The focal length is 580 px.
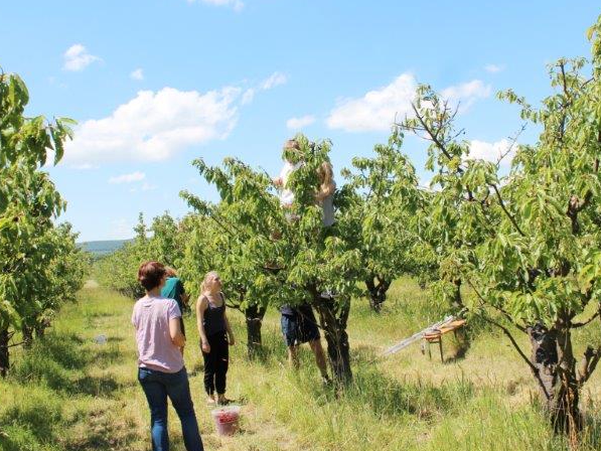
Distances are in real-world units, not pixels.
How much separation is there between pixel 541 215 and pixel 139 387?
6713mm

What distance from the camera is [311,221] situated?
578cm

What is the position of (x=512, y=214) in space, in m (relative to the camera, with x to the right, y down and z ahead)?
(1.70, -0.08, 4.58)

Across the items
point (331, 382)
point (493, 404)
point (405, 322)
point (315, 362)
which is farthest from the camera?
point (405, 322)

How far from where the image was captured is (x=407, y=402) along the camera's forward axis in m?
6.14

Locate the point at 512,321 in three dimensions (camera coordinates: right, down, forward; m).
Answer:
(1.54, 0.70, 4.17)

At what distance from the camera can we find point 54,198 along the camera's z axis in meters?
4.67

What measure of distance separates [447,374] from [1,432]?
5.86 metres

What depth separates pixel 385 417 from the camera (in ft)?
18.6

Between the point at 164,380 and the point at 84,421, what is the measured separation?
293 cm

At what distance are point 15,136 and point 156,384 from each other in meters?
2.43

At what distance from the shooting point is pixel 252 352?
989cm

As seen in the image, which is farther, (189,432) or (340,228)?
(340,228)

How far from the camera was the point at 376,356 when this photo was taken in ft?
33.9

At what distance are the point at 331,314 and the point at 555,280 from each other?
3.17 meters

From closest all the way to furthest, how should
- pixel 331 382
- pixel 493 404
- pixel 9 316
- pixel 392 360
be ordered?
pixel 9 316 → pixel 493 404 → pixel 331 382 → pixel 392 360

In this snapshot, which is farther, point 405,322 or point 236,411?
point 405,322

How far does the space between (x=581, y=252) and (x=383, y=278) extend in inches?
436

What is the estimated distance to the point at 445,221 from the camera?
4.44 metres

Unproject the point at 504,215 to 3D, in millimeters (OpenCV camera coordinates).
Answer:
(1554, -73, 4362)

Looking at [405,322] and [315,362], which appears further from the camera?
[405,322]

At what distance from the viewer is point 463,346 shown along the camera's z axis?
1035 centimetres

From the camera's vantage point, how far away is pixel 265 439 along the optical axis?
570cm
